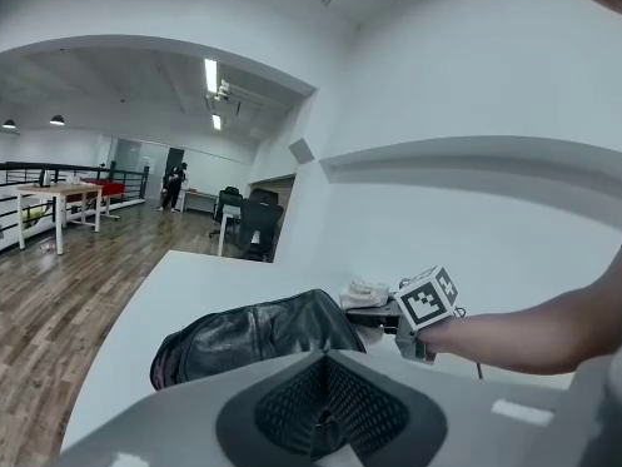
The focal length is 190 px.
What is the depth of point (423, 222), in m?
0.823
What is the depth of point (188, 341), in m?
0.273
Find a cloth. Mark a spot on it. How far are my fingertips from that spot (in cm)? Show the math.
Where the fingertips would meet: at (336, 347), depth ≈ 11.0 cm
Cloth: at (362, 294), depth ≈ 34.3 cm
Forward = object depth - fingertip depth = 34.3 - 11.0 = 23.3 cm
Right of the fingertips ≈ 6.3 cm
Down from the fingertips ≈ 1.1 cm
Distance = √(forward² + right² + down²) = √(23.3² + 6.3² + 1.1²) = 24.2 cm
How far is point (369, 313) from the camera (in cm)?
32.6
